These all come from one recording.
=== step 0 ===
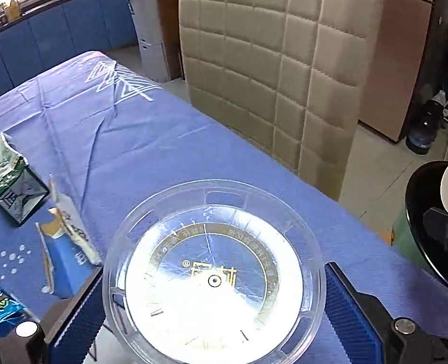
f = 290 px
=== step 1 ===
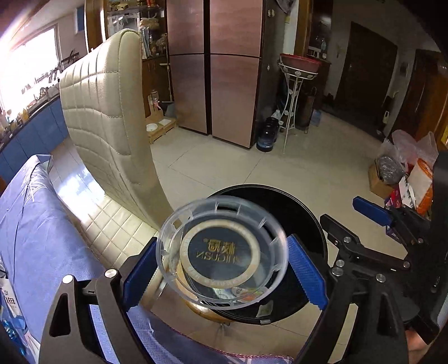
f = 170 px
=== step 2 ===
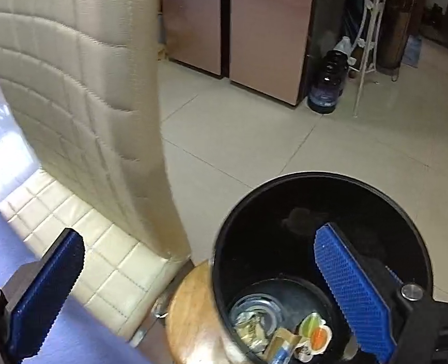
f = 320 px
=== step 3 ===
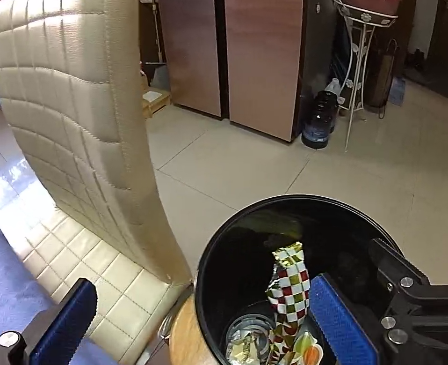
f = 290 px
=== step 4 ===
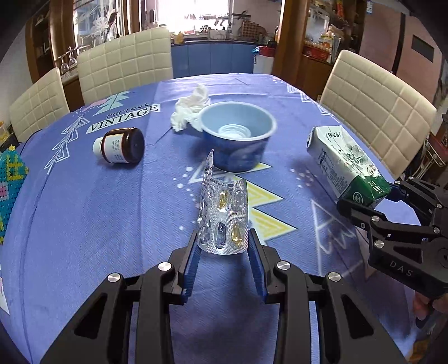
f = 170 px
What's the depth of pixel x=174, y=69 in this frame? 220.8 cm
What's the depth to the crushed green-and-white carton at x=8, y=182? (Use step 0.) 19.4 cm
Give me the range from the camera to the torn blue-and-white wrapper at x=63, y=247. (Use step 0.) 17.5 cm
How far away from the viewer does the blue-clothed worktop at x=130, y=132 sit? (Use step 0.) 29.2 cm
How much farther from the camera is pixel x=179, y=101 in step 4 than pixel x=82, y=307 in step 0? 15.7 cm
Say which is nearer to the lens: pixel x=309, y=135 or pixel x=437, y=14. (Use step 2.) pixel x=309, y=135
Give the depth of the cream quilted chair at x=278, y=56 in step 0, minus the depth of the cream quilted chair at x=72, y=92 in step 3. 13.4 cm
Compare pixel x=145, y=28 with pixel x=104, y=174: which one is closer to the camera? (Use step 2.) pixel x=145, y=28
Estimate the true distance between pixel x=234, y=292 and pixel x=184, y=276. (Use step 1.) 3.5 cm
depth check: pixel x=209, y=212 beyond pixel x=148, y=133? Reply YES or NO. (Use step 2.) YES
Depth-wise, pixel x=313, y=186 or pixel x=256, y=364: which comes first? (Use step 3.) pixel x=256, y=364
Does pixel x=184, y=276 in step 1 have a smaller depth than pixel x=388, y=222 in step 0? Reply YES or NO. YES
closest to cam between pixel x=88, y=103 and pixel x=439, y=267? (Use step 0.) pixel x=439, y=267
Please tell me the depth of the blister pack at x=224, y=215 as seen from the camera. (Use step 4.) 13.1 cm
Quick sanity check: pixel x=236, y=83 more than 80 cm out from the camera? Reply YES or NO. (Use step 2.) YES
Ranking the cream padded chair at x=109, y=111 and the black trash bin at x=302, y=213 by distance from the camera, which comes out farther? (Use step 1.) the black trash bin
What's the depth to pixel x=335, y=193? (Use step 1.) 115.9 cm
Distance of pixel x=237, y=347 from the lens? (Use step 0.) 9.8 cm
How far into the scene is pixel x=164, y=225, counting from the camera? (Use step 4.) 14.8 cm
